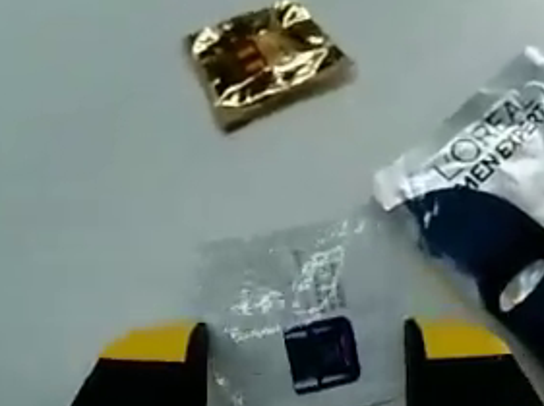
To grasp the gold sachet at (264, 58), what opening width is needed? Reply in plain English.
The width across the gold sachet at (264, 58) works out to 0.062 m.
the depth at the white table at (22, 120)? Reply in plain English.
The range from the camera to the white table is 0.179 m.
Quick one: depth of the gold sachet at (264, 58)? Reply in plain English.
From where the picture was taken, the gold sachet at (264, 58) is about 0.184 m away.
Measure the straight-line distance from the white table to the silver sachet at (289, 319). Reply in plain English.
Going straight from the white table to the silver sachet at (289, 319) covers 0.165 m.
